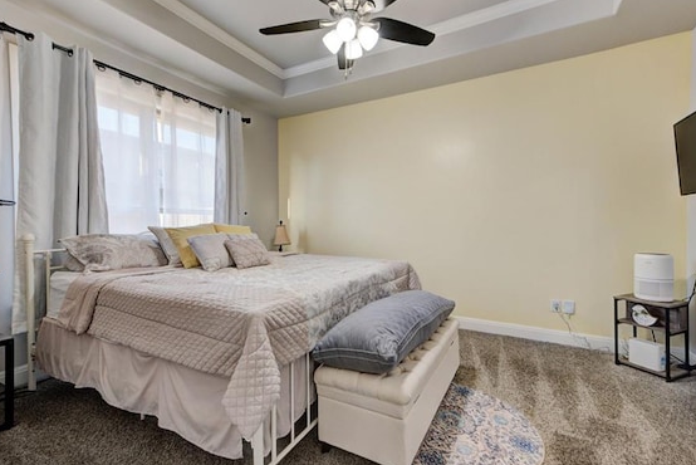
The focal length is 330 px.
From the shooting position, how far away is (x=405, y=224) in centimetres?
389

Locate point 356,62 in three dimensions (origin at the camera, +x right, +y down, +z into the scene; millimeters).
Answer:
(84, -1737, 3430)

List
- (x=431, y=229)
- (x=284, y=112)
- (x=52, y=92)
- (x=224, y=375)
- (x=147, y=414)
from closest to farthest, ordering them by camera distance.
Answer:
(x=224, y=375) < (x=147, y=414) < (x=52, y=92) < (x=431, y=229) < (x=284, y=112)

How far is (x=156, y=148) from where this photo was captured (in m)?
3.12

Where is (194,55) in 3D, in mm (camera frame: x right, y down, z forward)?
(-1377, -1580, 3011)

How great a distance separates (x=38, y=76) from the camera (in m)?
2.28

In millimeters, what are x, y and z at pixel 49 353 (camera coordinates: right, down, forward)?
(-1932, 786, 2156)

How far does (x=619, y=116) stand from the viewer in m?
2.85

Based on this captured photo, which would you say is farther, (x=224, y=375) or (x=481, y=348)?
(x=481, y=348)

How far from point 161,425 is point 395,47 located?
11.3 feet

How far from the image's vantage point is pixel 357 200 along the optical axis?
4.21 m

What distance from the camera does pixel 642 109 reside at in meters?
2.77

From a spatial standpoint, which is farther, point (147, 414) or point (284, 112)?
point (284, 112)

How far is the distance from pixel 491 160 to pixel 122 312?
331 centimetres

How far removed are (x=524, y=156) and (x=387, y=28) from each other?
191 cm

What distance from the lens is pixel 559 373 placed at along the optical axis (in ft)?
8.01

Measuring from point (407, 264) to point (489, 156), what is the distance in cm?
147

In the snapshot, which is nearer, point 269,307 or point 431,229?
point 269,307

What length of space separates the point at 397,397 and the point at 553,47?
308cm

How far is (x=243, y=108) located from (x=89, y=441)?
3.63m

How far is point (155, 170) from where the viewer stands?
3099 millimetres

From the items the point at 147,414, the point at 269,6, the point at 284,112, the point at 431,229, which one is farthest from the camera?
the point at 284,112

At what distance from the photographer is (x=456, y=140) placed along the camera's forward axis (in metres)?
3.56
